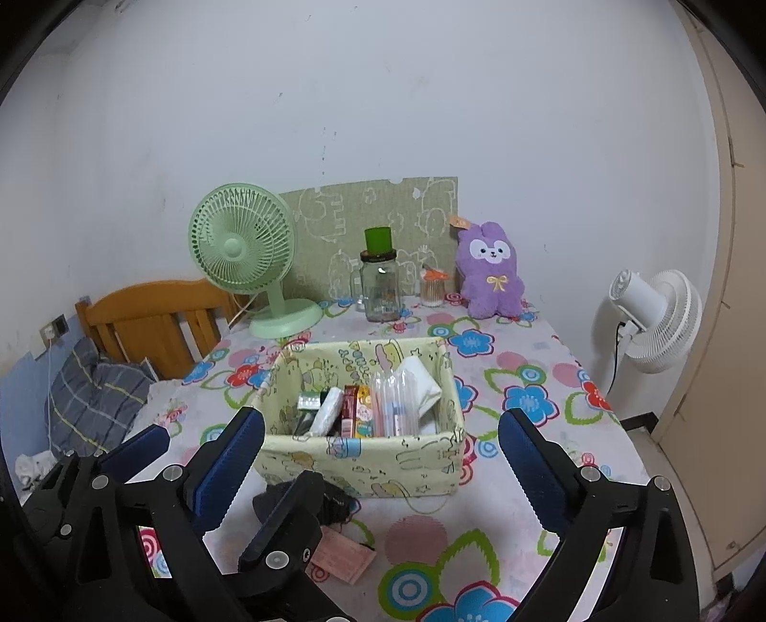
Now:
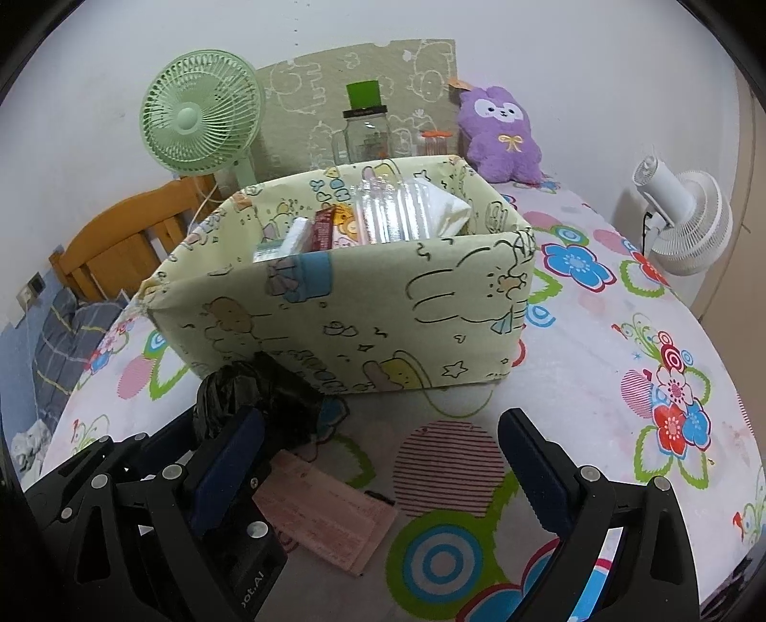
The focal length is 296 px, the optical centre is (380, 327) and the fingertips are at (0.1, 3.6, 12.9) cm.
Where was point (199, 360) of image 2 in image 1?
[271, 473]
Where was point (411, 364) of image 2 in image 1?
[398, 486]
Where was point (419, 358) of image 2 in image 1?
[402, 483]
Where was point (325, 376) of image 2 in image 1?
[349, 489]
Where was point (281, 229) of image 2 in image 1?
[316, 379]
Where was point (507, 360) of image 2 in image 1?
[454, 484]
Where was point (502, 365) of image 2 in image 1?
[451, 486]
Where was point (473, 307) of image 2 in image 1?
[430, 463]
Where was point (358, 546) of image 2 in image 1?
[354, 569]
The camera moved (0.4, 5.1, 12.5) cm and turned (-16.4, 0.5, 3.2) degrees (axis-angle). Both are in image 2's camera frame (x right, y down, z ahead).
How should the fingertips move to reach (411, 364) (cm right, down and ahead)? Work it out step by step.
Same point in image 1: (398, 486)
Lens distortion: too large to triangulate
Estimated depth ≈ 14.6 cm
Right of the camera = (x - centre x) × depth / focal length = (411 - 380) × 14.6 / 296 = 1.5 cm
Down from the camera = (y - centre y) × depth / focal length = (364 - 327) × 14.6 / 296 = 1.8 cm
Offset = (right, down, depth) - fingertips = (1.5, 1.8, 14.6) - (0.1, 3.6, 12.9) = (1.4, -1.8, 1.7) cm
Is that point where the fingertips would close? no
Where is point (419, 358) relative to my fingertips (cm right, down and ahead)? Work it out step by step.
Same point in image 1: (402, 483)
Lens distortion: too large to triangulate
Estimated depth ≈ 14.3 cm
Right of the camera = (x - centre x) × depth / focal length = (419 - 380) × 14.3 / 296 = 1.9 cm
Down from the camera = (y - centre y) × depth / focal length = (358 - 327) × 14.3 / 296 = 1.5 cm
Offset = (right, down, depth) - fingertips = (1.9, 1.5, 14.3) - (0.1, 3.6, 12.9) = (1.8, -2.1, 1.4) cm
Is that point where the fingertips would close? no
